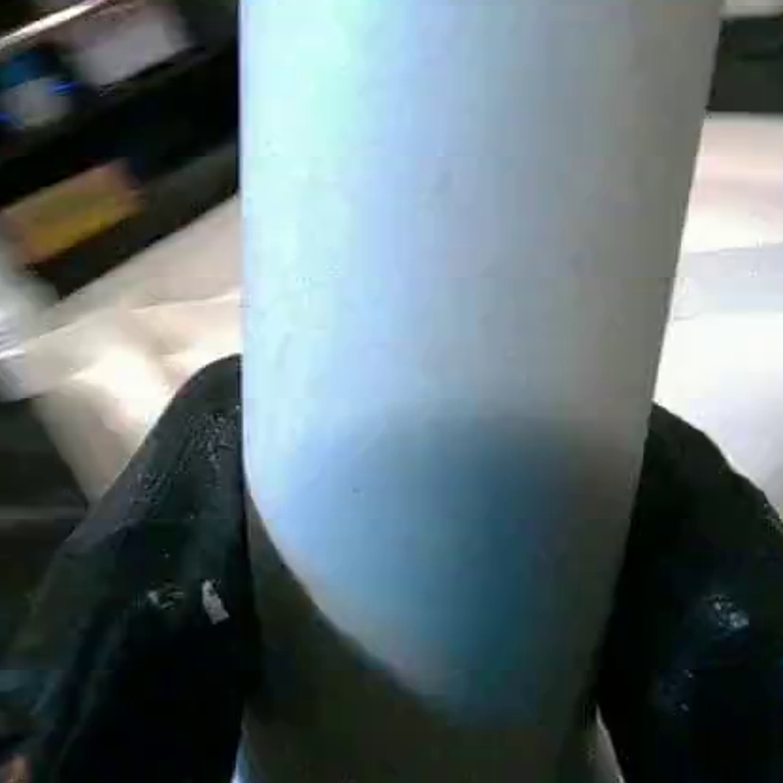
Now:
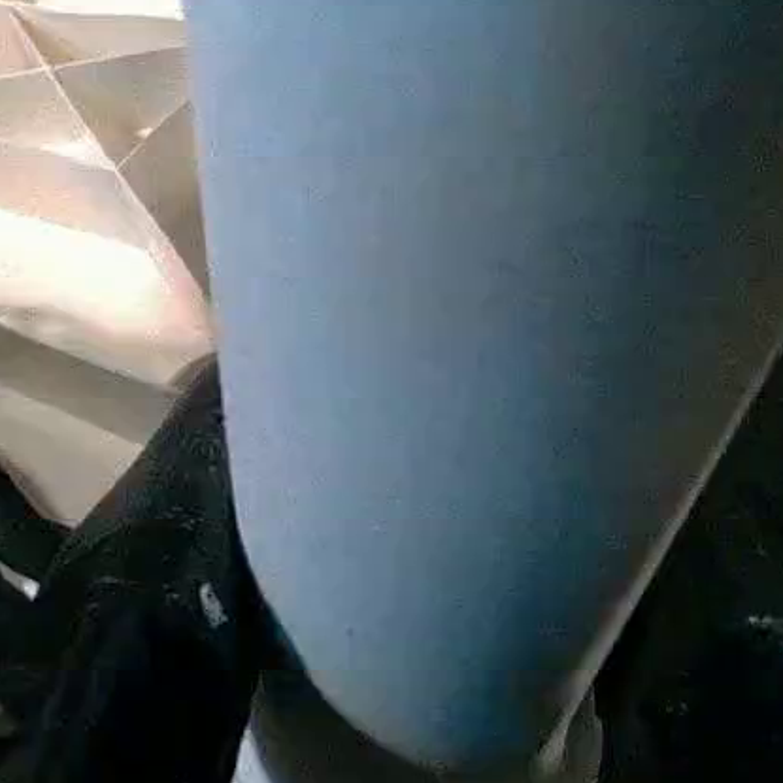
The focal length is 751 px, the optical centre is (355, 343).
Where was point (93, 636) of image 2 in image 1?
on the gripper
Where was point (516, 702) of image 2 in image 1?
on the gripper
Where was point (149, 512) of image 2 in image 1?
on the gripper
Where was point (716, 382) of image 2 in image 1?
on the gripper
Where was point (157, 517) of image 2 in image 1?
on the gripper
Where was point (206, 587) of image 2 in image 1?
on the gripper
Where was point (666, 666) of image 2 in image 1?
on the gripper
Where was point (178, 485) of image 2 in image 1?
on the gripper
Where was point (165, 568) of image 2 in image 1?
on the gripper
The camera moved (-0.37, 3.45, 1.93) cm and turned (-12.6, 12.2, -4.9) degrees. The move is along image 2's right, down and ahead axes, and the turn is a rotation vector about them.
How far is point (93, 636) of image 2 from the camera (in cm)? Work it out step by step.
Match in image 1: it moves with the camera, so can't triangulate
Depth by eye ≈ 6.0 cm
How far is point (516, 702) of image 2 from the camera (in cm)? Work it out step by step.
Match in image 1: it moves with the camera, so can't triangulate
Depth by eye ≈ 7.1 cm
